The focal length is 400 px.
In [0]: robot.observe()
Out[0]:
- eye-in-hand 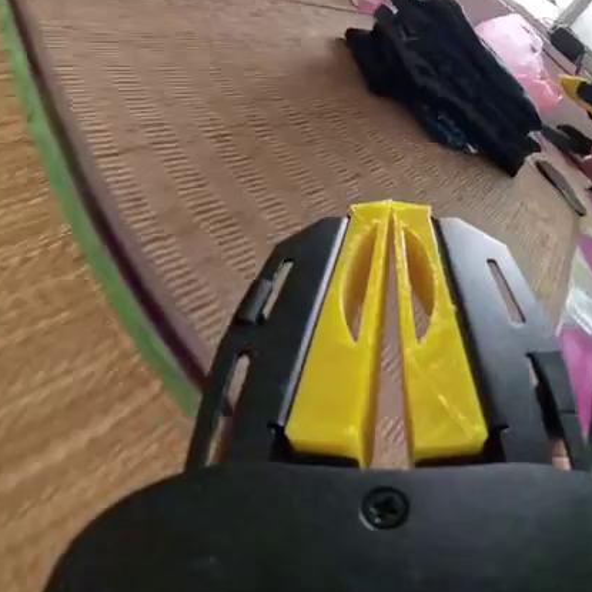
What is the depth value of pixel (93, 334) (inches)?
14.0
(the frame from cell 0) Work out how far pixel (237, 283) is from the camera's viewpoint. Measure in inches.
17.9
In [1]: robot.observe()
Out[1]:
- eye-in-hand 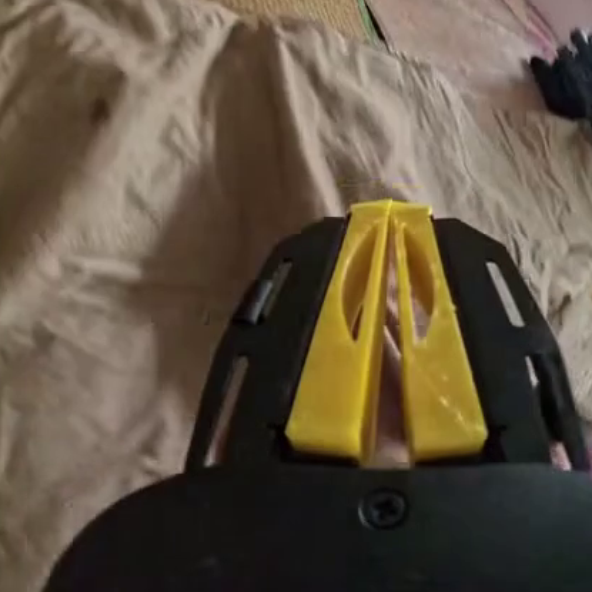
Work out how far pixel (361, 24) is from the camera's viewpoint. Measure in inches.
22.8
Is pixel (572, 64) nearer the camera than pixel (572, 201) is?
No
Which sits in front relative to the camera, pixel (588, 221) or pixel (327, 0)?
pixel (327, 0)
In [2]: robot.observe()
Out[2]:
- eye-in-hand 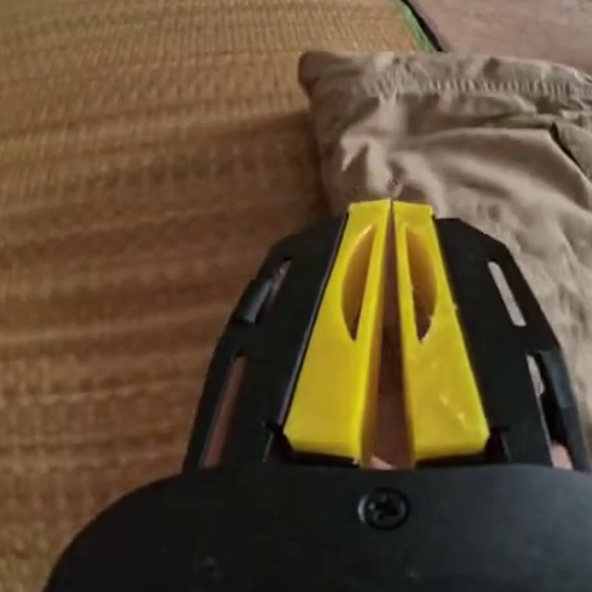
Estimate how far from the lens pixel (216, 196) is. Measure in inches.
15.2
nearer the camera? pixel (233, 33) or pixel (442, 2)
pixel (233, 33)
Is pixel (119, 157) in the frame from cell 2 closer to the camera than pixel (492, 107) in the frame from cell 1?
Yes
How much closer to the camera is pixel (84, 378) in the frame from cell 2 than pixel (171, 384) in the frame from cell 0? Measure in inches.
2.4
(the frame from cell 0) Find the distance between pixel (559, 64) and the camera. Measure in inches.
59.9
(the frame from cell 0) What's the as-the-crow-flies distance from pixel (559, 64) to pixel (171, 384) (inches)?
88.4
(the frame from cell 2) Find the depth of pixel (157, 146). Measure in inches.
16.1
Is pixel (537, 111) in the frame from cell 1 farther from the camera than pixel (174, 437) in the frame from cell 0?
Yes
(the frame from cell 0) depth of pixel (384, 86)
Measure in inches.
35.1
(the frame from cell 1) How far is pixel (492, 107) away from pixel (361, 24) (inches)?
15.3
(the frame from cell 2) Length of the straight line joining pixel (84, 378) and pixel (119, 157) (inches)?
9.0
